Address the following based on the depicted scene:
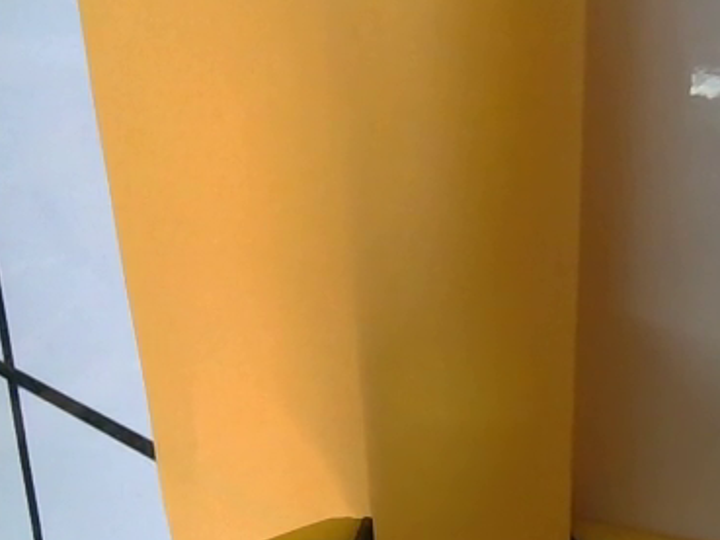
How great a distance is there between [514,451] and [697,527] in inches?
0.95

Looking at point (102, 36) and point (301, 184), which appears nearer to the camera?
point (301, 184)

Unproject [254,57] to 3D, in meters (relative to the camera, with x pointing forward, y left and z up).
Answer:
(0.092, 0.012, 0.025)

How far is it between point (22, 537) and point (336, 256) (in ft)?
0.450

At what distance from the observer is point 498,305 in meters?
0.066

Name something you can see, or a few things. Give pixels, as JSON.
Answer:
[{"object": "paper", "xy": [340, 166]}]

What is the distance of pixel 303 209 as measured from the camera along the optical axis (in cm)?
9.3

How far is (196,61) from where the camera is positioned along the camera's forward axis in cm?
9.9

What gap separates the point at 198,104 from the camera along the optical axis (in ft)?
0.332

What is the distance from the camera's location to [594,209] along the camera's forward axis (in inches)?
2.96

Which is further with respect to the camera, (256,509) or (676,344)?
(256,509)

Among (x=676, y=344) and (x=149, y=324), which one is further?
(x=149, y=324)

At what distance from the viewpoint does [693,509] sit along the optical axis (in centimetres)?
7.7

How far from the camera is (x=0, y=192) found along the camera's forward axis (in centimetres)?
14.9

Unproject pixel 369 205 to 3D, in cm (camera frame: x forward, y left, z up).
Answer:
(7.0, -0.1, 0.6)

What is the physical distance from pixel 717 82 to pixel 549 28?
0.017 meters

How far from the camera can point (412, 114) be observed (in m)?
0.064
